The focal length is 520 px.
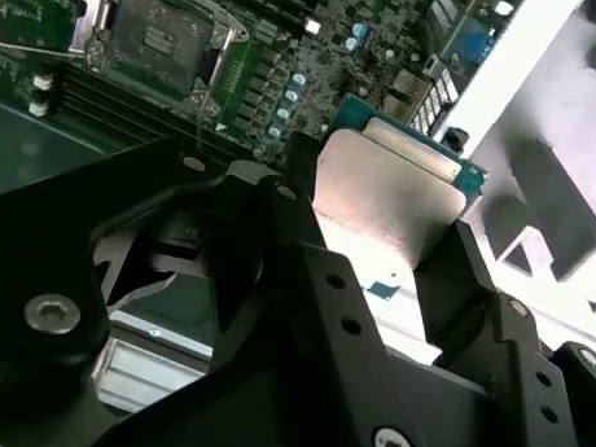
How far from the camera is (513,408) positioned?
0.08 m

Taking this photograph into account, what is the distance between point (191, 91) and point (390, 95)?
5.28 inches

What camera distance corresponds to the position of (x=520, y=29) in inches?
6.70

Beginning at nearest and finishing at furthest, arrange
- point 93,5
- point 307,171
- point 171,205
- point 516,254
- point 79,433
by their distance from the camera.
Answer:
point 79,433, point 171,205, point 307,171, point 93,5, point 516,254

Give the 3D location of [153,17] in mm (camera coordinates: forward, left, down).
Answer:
(333, 90, -130)

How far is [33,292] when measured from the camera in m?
0.07

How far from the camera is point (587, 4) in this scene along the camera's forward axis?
30.1 centimetres

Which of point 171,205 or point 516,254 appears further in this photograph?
point 516,254

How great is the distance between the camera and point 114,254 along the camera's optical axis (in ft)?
0.30

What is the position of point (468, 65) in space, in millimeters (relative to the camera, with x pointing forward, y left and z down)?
(210, -71, -66)

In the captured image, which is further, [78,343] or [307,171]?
[307,171]

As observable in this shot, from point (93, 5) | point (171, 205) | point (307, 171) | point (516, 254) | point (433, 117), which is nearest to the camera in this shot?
point (171, 205)

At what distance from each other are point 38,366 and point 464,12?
208 mm

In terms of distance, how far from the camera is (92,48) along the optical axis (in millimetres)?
346

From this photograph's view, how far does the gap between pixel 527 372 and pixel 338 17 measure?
277 mm

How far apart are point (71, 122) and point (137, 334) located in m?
0.19

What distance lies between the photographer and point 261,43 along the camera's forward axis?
1.094ft

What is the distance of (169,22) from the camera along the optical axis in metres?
0.33

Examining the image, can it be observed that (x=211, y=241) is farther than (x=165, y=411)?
Yes

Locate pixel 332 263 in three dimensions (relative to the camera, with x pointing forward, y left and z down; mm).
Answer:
(90, -6, 7)

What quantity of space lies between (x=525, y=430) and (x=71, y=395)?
6.3 centimetres

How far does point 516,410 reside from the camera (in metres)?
0.08

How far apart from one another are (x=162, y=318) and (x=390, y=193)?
0.568 feet
